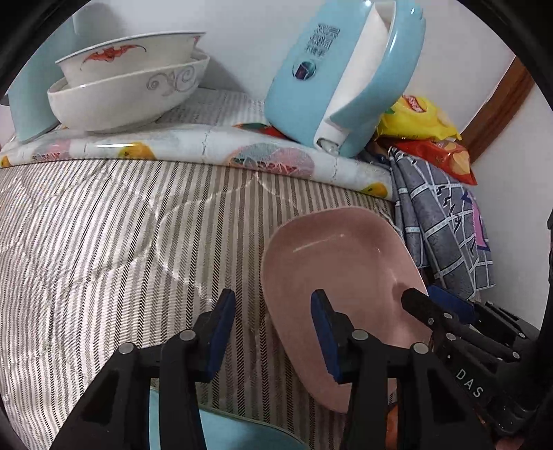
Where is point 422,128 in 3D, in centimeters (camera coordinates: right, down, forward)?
(22.8, -17.1, 23.1)

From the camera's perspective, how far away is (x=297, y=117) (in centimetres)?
19.7

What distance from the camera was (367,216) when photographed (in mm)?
162

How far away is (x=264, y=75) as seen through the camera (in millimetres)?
259

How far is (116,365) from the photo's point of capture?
4.8 centimetres

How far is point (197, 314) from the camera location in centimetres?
12.1

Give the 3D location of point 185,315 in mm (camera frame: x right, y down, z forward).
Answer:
(-55, 46, 119)

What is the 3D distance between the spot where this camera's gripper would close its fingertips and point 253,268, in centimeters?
2.7

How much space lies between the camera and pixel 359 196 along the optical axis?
0.224 metres

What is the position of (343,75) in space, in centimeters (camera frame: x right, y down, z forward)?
(6.3, -14.9, 14.1)

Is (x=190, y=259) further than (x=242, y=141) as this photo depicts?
No

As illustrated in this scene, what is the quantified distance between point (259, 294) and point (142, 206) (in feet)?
0.367

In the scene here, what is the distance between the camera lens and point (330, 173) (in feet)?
0.628

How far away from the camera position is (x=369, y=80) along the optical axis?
0.361ft

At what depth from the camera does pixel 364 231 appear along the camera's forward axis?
0.553 ft

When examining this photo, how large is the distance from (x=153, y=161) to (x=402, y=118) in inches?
12.80

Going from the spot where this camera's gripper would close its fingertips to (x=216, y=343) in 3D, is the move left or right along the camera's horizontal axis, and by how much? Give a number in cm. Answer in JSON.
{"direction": "left", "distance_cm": 2.1}

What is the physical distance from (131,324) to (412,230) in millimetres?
257

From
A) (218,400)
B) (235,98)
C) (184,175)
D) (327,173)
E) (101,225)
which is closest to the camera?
(218,400)

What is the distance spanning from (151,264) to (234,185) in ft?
0.312

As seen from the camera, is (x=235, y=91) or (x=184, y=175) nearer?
(x=184, y=175)

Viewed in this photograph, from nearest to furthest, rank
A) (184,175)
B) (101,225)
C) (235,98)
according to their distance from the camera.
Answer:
(101,225)
(184,175)
(235,98)

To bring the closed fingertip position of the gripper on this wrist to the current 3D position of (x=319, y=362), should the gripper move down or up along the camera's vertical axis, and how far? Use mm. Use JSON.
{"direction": "down", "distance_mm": 44}

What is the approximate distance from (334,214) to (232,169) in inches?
3.89

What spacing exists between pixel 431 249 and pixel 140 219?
0.262 metres

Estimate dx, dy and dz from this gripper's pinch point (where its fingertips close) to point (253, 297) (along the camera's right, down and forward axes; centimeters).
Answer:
(-1.3, 0.3, 0.8)

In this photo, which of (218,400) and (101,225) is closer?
(218,400)
